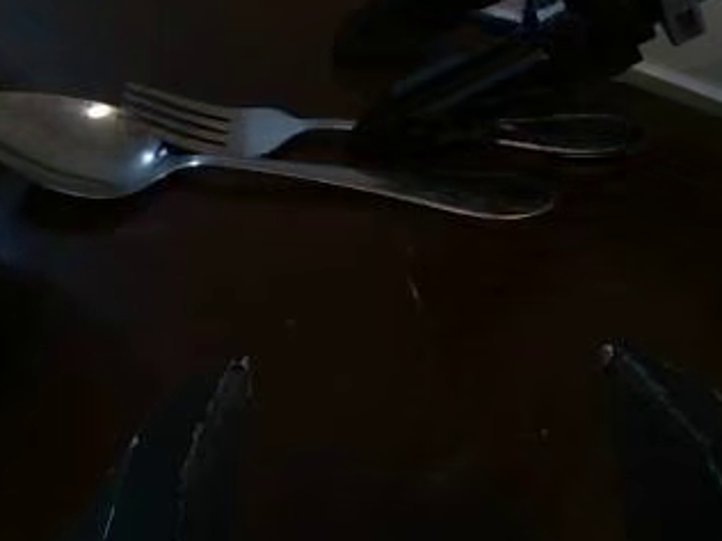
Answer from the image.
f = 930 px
> i need the depth for pixel <348, 286>
Use inches. Roughly is fine.
about 11 inches
> Depth estimate for pixel <339, 51>, please. Use inches. Roughly is fine.
about 14 inches
> which is deeper pixel <204, 439> or pixel <597, 307>
pixel <597, 307>
> What's the depth to pixel <117, 297> (inches)? Roughly is fine.
about 11 inches
> What's the depth of pixel <551, 361> in this frame (inches)? Roughly is fine.
about 10 inches
> quick q: pixel <300, 338> under 5 inches from the cam? True or false?
false
> What's the straight distance from pixel <204, 439> over to pixel <300, 338> (inches)? Roughly is fine.
about 7 inches
